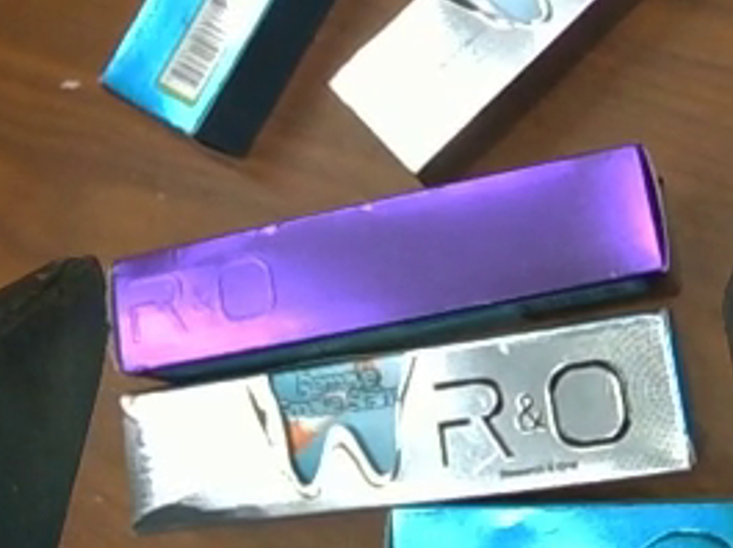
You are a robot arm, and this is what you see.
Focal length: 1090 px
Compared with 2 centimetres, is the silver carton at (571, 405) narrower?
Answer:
no
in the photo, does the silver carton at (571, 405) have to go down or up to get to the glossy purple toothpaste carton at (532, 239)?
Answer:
up
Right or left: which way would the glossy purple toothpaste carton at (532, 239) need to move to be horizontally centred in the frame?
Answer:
left
